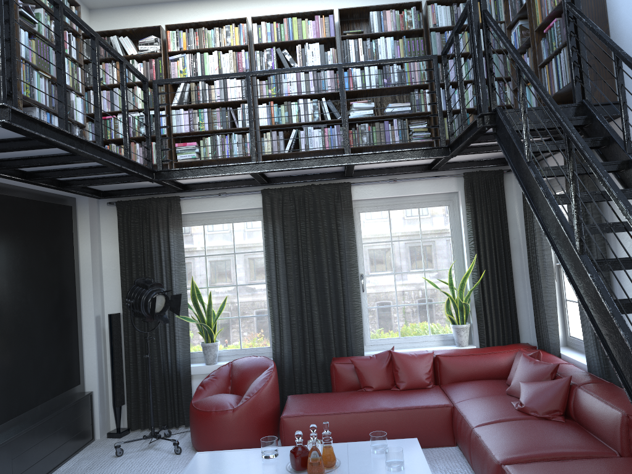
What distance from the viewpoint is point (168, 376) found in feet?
18.3

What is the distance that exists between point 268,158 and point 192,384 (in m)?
2.48

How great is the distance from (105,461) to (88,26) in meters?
3.62

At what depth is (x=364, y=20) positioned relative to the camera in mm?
5867

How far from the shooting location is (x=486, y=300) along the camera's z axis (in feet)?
18.0

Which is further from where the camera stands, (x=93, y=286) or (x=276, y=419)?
(x=93, y=286)

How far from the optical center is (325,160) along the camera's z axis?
191 inches

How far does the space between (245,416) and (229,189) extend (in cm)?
232

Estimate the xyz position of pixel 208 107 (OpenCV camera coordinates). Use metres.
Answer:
(-1.13, -1.13, 5.74)

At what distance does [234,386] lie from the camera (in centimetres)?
519

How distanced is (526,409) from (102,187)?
439 centimetres

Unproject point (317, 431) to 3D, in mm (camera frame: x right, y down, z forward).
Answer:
(13, 1791, 4534)

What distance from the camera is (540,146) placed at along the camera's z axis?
10.9 ft

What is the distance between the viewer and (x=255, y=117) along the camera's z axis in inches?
225

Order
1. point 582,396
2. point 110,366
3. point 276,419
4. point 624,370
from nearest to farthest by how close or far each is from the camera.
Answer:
point 624,370
point 582,396
point 276,419
point 110,366

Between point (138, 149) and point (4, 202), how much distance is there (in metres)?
1.52

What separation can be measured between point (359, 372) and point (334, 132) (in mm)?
2393

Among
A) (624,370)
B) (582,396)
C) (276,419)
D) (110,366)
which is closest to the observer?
(624,370)

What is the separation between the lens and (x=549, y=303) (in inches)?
197

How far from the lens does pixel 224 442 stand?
4.67m

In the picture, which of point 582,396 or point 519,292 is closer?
point 582,396

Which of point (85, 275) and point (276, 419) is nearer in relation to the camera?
point (276, 419)

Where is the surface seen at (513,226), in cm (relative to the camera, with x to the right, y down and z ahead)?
(205, 12, 566)
